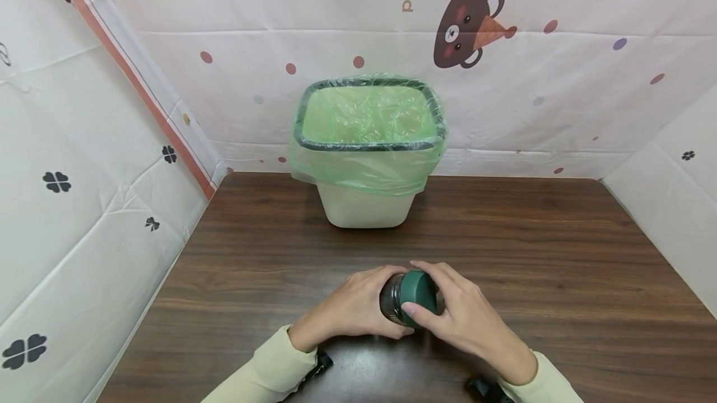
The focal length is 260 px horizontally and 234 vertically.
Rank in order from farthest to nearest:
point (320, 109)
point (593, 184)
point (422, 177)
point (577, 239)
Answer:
point (593, 184)
point (577, 239)
point (320, 109)
point (422, 177)

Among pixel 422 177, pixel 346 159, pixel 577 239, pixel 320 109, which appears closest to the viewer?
pixel 346 159

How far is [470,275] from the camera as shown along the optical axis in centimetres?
50.3

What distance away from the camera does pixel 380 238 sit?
0.56 m

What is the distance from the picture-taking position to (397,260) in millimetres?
529

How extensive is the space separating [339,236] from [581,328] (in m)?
0.46

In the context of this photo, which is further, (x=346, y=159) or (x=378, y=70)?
(x=378, y=70)

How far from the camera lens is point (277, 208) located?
628mm

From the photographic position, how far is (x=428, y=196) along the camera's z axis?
63.2 centimetres

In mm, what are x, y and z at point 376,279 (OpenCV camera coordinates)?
(27, 126, 367)

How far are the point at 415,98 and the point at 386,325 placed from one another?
0.42m

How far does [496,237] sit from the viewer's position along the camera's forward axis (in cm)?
55.6

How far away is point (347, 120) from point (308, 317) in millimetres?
387

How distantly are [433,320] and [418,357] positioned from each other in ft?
0.50

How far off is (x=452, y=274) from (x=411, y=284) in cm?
5.9

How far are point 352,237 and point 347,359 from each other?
0.799ft

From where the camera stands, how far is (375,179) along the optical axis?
1.290 feet

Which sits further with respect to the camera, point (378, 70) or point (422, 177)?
point (378, 70)

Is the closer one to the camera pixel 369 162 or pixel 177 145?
pixel 369 162

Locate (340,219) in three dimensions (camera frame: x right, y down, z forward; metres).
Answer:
(-0.036, 0.047, 0.542)

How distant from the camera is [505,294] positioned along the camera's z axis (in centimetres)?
47.7

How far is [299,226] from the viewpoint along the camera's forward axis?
0.59 m

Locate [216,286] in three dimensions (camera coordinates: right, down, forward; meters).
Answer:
(-0.271, 0.185, 0.498)
